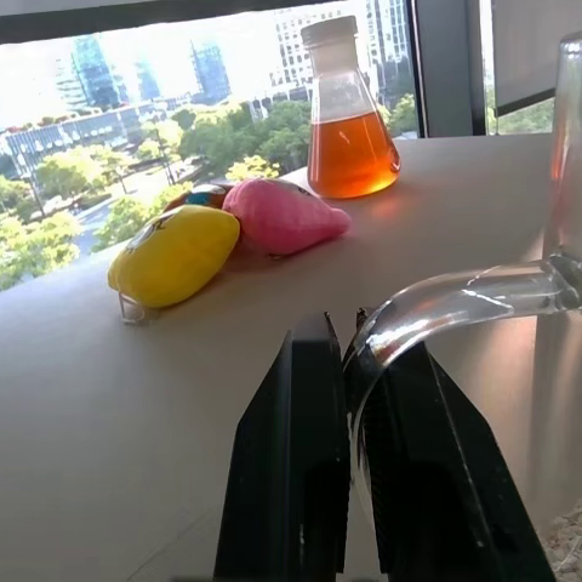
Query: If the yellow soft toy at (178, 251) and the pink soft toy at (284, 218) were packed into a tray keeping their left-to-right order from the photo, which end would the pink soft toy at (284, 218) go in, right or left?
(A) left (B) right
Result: B
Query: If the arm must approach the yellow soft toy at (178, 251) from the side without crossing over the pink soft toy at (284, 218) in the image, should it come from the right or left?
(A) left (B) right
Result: A
